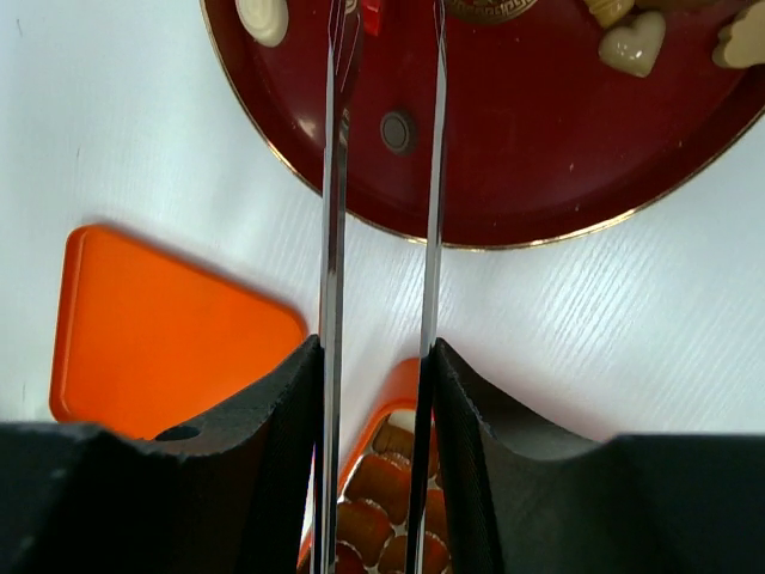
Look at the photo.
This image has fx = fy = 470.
Are the fingers to the left of the dark red plate at pixel (564, 142)? Reply YES or NO.
Answer: YES
Must the cream heart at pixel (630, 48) go left or right to be in the horizontal centre of the picture?
Answer: left
If the dark red plate at pixel (564, 142) were slid to the cream heart, which way would it move in the image, down or up?
Answer: up
